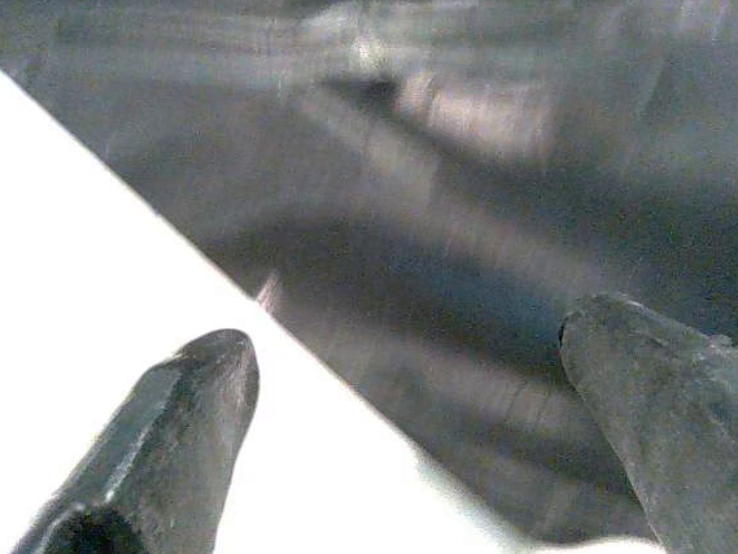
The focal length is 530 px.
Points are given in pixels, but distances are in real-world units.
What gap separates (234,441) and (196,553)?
20 millimetres

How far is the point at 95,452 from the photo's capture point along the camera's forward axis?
0.06 meters

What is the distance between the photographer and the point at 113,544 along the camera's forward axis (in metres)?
0.06

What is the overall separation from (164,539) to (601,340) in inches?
2.89

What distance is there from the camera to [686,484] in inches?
2.67

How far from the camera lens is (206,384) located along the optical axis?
0.252 feet

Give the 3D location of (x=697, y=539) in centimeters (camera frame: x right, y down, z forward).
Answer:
(4.2, 3.4, 6.7)

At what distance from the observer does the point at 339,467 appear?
0.15 metres

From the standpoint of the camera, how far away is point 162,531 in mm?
64

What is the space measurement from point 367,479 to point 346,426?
1.7 centimetres

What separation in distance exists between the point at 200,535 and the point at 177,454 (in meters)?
0.01

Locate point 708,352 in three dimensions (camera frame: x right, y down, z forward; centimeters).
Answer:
(4.6, 1.0, 7.1)

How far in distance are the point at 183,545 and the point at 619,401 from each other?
0.223 feet

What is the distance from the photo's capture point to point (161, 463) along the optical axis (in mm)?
64

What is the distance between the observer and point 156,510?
0.06m

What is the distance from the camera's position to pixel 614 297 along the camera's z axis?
9.5 cm

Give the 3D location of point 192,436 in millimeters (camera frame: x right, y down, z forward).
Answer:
(-24, 22, 71)

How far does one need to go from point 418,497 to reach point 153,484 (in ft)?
0.35
